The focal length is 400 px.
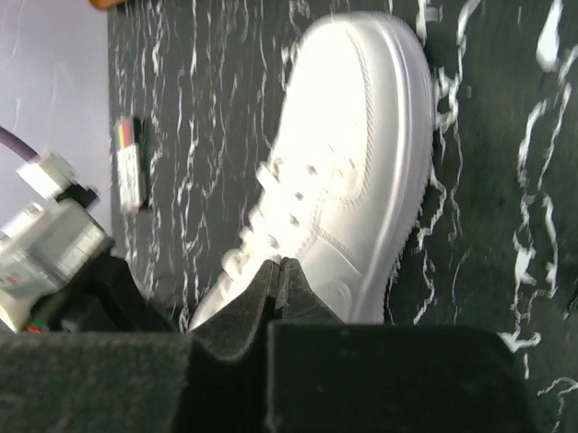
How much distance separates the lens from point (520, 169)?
180 millimetres

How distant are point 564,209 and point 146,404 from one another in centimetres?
18.9

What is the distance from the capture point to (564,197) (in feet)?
0.545

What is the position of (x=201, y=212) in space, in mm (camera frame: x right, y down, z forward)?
(-100, -5, 461)

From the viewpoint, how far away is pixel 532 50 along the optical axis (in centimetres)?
17.2

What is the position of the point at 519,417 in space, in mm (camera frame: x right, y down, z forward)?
(17, 15, 28)

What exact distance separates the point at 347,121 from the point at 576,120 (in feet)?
0.318

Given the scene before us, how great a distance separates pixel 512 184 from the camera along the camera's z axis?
0.602 ft

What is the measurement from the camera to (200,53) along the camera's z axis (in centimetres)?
43.4

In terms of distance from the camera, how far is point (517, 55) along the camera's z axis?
178 mm

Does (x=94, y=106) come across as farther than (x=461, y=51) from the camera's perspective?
Yes

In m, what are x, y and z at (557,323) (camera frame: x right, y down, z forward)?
(0.119, 0.048, 0.172)

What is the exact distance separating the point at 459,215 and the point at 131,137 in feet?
1.764

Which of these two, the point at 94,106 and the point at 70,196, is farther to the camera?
the point at 94,106

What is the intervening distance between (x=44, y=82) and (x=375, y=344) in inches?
33.98

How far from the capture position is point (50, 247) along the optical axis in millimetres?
184

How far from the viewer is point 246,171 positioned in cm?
37.5

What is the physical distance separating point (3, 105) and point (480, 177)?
797mm

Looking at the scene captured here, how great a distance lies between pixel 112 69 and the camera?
0.716m

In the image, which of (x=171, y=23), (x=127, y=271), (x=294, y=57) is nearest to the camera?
(x=127, y=271)

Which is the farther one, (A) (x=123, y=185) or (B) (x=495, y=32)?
(A) (x=123, y=185)

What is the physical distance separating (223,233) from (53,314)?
8.45 inches

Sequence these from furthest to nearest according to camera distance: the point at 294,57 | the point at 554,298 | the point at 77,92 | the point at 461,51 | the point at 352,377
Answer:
the point at 77,92
the point at 294,57
the point at 461,51
the point at 554,298
the point at 352,377
